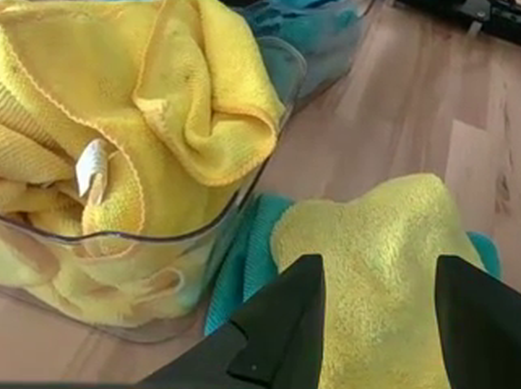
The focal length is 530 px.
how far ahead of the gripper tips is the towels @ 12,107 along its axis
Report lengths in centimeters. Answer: 12.0 cm.
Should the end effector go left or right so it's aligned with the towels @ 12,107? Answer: Left.
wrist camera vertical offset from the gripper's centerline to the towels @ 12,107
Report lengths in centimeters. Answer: Up: 1.4 cm.
